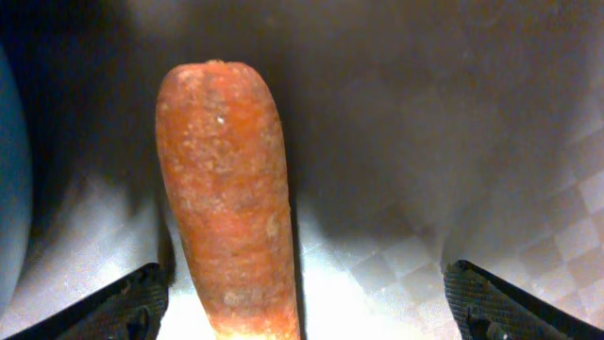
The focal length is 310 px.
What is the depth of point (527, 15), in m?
0.080
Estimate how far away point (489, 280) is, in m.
0.074
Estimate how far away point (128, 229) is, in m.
0.094
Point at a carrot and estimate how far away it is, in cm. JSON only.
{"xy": [221, 150], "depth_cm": 6.1}
